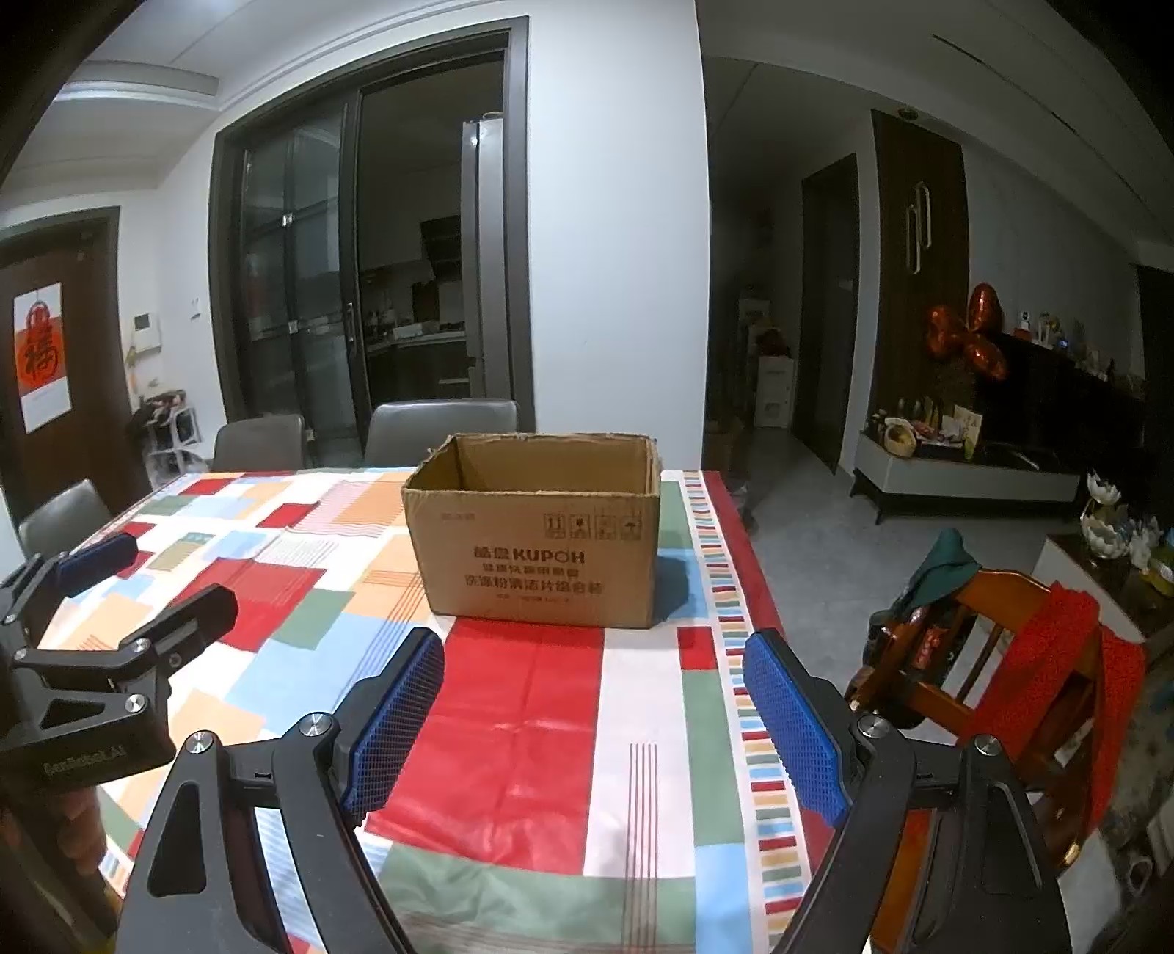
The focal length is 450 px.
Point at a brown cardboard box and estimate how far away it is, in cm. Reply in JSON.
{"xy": [536, 528], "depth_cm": 38.8}
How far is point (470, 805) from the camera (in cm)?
26.3
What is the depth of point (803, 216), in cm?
265.9
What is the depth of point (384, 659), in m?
0.394
